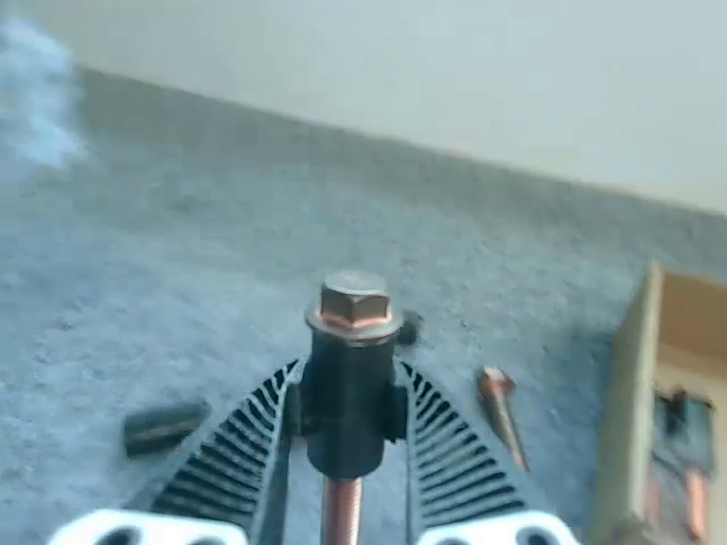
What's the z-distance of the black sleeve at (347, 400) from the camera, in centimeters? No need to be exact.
11 centimeters

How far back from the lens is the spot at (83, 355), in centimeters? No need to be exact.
26 centimeters

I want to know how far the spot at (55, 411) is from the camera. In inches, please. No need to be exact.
9 inches

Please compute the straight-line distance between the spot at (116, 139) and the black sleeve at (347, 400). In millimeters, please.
442 millimeters

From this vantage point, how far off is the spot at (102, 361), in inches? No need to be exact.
10 inches

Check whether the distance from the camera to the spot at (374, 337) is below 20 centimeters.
Yes

